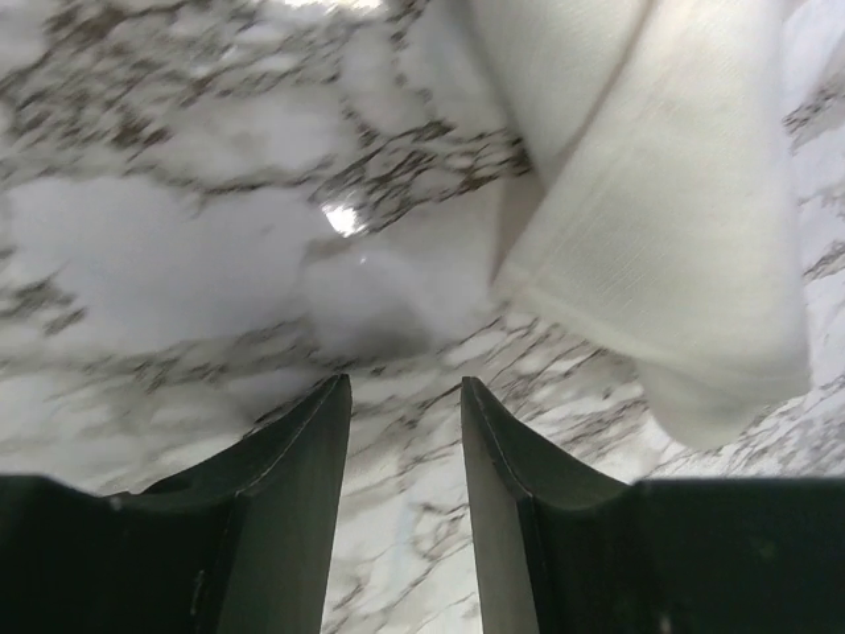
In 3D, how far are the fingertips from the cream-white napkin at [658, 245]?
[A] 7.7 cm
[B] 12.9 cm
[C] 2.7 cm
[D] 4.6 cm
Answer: A
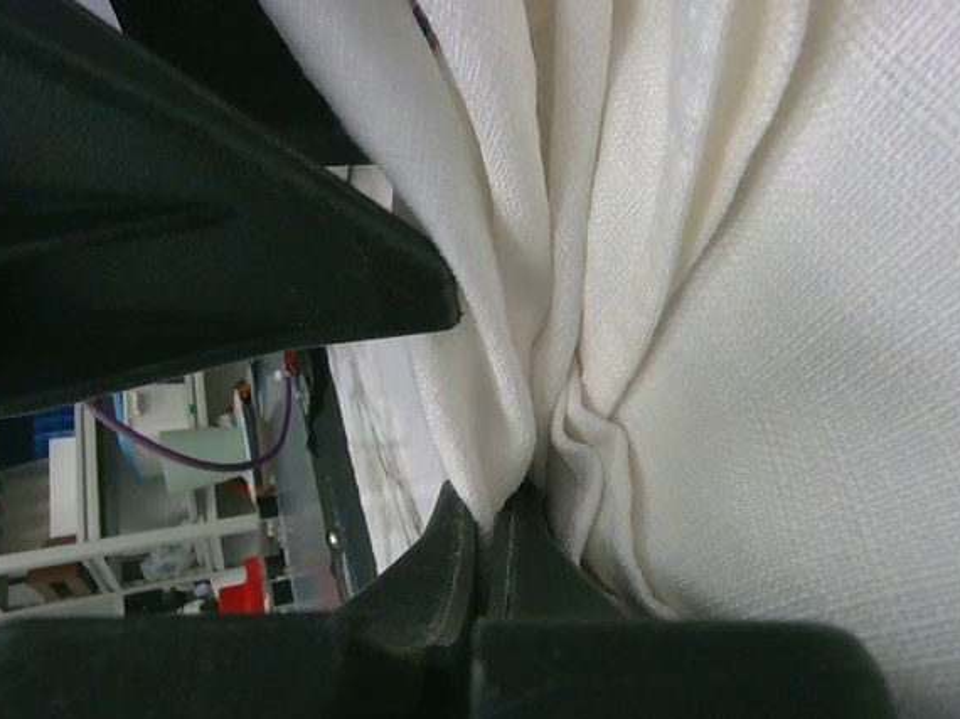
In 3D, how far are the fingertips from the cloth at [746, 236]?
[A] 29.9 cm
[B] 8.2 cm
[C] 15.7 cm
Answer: B
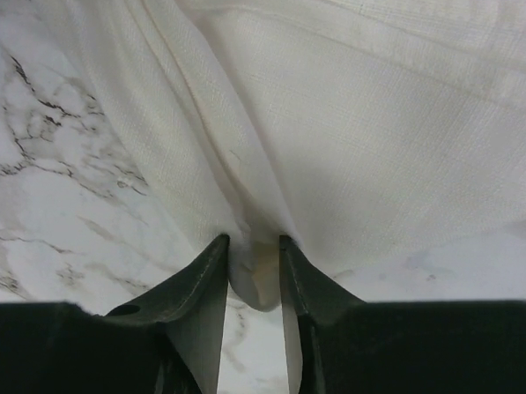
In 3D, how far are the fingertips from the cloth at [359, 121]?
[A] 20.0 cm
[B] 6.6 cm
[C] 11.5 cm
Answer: B
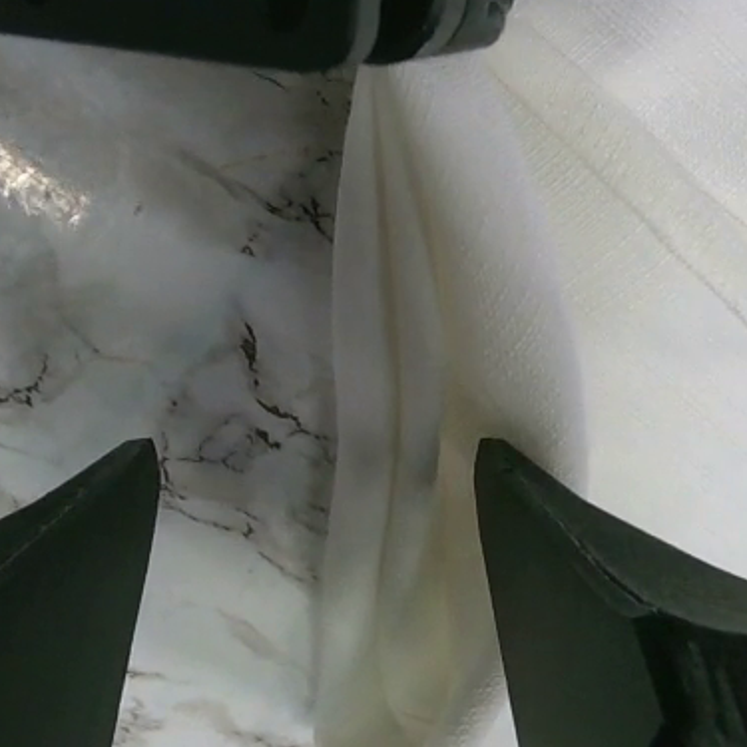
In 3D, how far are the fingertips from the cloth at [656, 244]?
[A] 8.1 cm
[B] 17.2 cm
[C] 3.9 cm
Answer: A
